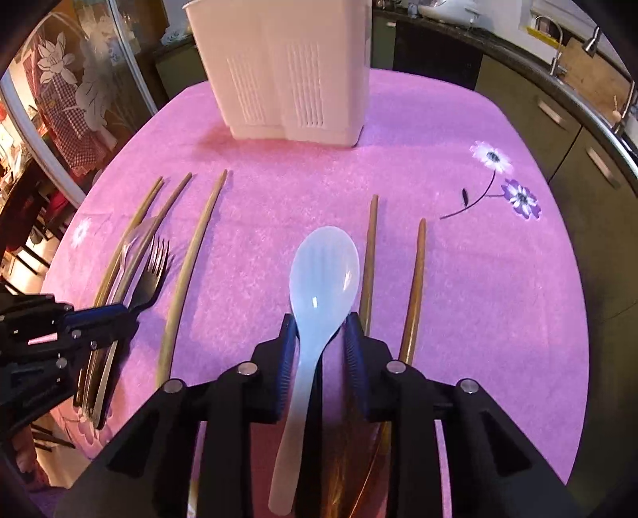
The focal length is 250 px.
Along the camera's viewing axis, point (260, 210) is 172mm out.
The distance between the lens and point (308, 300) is 125mm.
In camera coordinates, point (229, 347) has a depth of 128mm.
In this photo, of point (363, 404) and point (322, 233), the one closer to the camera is point (363, 404).
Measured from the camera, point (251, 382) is 73mm away.
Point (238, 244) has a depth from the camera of 159mm.
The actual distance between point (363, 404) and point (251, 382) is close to 38mm.
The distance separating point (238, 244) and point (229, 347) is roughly 68mm.
